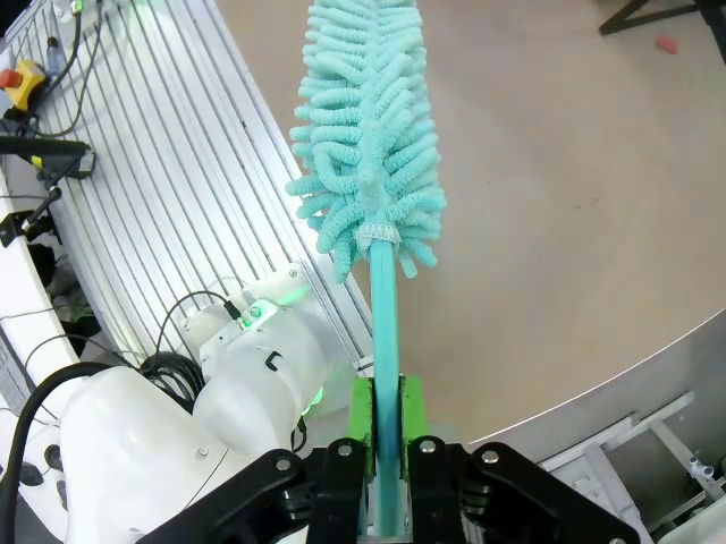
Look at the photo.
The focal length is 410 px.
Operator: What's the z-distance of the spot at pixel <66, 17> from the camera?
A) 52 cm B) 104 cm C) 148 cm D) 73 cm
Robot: A
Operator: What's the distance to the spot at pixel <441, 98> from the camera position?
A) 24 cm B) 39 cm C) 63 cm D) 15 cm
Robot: B
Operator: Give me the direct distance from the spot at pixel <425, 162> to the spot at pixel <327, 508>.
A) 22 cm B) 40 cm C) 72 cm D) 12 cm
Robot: D
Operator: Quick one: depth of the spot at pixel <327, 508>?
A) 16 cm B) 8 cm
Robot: B
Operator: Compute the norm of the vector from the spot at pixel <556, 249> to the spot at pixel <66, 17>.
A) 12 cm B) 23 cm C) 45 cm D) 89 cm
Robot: D
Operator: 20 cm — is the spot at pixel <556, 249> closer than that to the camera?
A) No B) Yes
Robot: A
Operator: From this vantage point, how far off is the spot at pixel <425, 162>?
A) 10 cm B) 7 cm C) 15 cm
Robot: C
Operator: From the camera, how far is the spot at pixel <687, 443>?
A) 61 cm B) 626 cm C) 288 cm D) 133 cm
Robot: D
